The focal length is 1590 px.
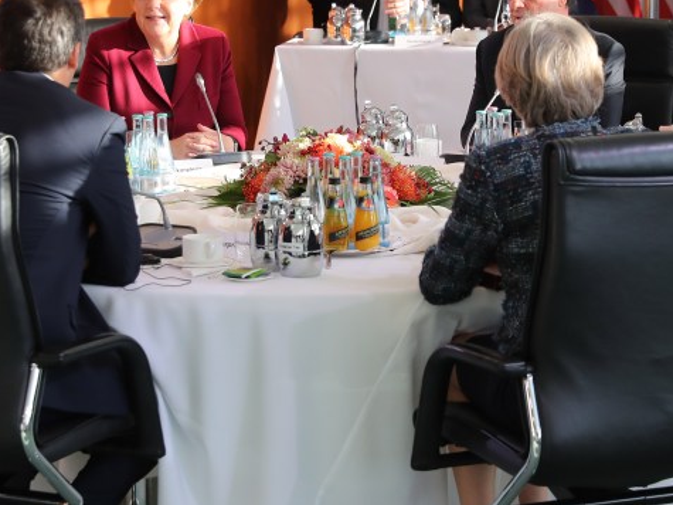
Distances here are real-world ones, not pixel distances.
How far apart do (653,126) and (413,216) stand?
2.11 metres

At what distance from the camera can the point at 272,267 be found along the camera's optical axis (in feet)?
10.7

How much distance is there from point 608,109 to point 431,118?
2.06m

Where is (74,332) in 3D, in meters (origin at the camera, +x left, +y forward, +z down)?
(0.50, 3.02, 0.15)

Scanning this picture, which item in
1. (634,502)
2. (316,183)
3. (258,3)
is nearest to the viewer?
(634,502)

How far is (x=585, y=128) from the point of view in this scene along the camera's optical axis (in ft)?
10.1

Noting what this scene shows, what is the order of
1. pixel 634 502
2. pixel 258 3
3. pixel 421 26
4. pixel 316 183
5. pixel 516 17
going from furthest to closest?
pixel 258 3
pixel 421 26
pixel 516 17
pixel 316 183
pixel 634 502

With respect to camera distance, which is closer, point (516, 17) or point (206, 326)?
point (206, 326)

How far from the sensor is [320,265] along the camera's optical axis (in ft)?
10.6

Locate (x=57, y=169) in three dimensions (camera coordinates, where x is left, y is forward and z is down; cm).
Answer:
(53, 299, -16)

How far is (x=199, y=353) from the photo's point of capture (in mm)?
3111

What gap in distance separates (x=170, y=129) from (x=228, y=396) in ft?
6.81

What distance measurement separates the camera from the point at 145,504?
351 cm

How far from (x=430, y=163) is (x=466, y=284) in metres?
1.52

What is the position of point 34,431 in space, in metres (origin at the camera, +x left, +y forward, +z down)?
(0.55, 2.88, 0.32)

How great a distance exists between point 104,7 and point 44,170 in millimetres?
5142

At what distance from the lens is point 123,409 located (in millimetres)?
3080

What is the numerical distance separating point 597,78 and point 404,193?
32.7 inches

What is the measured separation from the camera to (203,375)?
312cm

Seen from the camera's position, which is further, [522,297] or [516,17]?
[516,17]

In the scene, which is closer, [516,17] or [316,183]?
[316,183]

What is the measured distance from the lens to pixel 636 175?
2615 mm

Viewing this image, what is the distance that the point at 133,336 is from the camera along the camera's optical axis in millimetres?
3128
